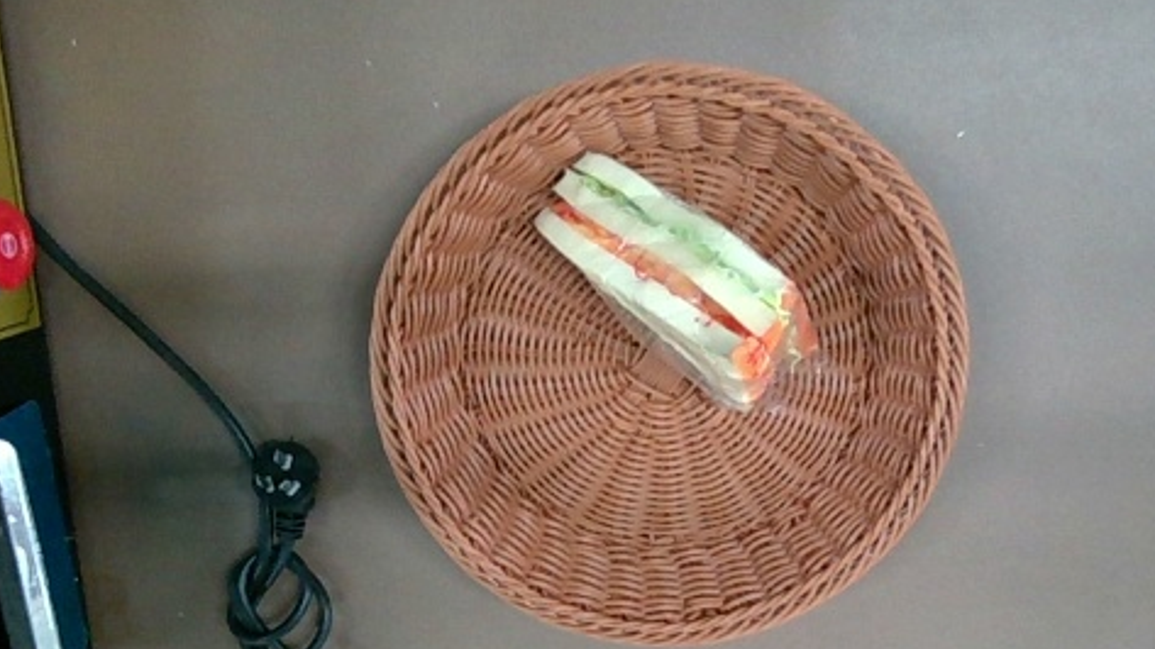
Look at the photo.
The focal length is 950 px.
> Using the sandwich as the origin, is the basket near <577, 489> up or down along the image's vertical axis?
down
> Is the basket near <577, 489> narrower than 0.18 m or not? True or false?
false
